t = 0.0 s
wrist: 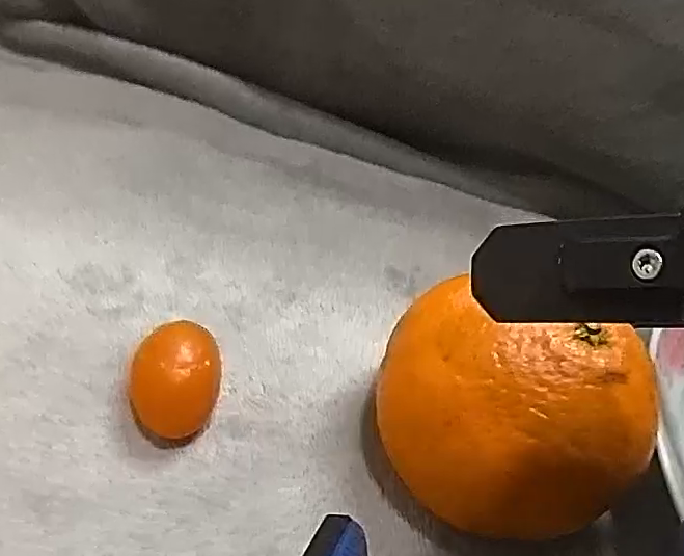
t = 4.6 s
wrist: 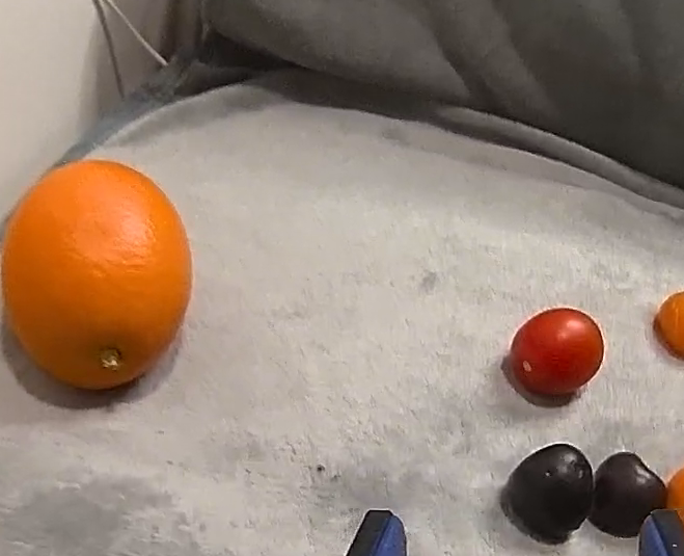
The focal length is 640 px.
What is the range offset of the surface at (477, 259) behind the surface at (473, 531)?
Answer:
roughly 0.10 metres
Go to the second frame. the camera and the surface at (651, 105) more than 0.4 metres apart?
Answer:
no
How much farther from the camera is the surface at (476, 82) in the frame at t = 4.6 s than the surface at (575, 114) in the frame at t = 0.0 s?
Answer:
0.12 metres
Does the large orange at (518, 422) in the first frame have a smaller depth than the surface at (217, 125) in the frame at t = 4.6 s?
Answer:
yes
